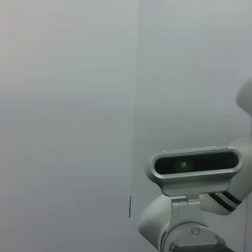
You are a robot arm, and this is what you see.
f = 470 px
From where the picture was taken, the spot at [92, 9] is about 36 inches away.
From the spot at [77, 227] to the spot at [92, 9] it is 17 inches.
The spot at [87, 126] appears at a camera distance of 35 inches.
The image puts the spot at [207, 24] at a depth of 36 inches.
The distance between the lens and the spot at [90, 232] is 35 inches.
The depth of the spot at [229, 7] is 36 inches.
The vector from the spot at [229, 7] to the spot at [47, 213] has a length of 21 inches.
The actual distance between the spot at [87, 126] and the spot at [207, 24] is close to 12 inches.
